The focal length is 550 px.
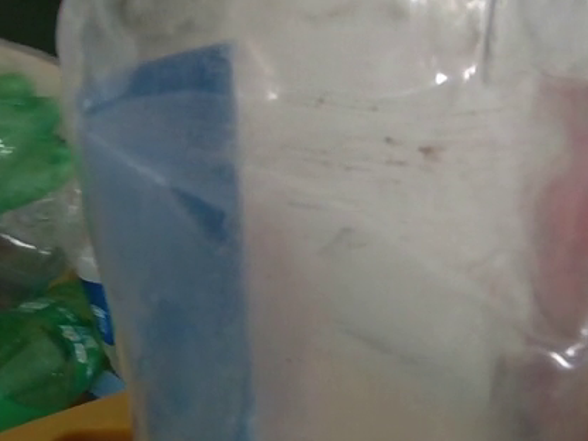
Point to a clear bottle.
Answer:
(354,204)

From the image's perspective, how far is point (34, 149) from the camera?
0.267 m

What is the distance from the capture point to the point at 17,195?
26.7 centimetres

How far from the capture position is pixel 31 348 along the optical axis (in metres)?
0.276

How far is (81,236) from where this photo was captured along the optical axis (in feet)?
0.942

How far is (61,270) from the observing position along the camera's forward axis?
0.308 m

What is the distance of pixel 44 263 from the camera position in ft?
0.996

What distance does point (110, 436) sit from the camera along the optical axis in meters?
0.076

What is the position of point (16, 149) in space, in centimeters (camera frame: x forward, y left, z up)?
(26.1, 12.6, 3.3)

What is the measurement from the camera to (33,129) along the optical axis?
0.881 ft
